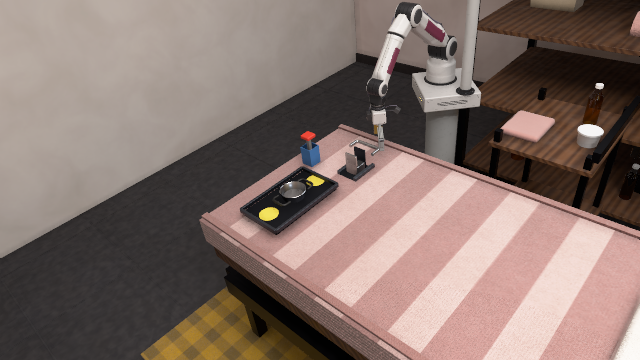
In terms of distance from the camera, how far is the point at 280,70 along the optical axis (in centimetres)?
417.9

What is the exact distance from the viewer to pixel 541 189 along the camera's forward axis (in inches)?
104.04

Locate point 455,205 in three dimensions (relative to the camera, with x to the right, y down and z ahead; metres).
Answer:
(0.525, 0.099, 1.777)

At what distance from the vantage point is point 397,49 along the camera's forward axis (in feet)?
6.357

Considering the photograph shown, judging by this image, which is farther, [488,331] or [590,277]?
[590,277]

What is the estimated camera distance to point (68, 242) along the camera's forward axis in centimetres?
302.0

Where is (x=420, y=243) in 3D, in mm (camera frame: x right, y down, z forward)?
(358, 226, 1635)

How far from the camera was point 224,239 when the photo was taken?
1777 millimetres

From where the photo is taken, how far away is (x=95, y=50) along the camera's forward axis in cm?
294.5

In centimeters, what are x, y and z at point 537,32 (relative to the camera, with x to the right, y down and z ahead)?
(116.0, -78.7, 244.7)

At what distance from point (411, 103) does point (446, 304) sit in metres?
2.876

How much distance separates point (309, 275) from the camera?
1568 millimetres

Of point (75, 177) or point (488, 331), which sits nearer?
point (488, 331)

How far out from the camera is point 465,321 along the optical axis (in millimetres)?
1361

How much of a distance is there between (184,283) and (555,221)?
6.370 ft

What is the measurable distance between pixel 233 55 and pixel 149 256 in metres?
1.779

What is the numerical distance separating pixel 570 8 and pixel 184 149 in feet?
9.349

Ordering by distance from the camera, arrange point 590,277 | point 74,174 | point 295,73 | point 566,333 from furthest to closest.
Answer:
point 295,73
point 74,174
point 590,277
point 566,333

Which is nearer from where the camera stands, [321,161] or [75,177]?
[321,161]

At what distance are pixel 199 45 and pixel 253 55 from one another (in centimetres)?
54.1

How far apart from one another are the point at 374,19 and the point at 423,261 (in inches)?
137.60

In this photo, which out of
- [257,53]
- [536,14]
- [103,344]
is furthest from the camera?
[257,53]

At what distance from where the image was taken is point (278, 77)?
13.750 ft
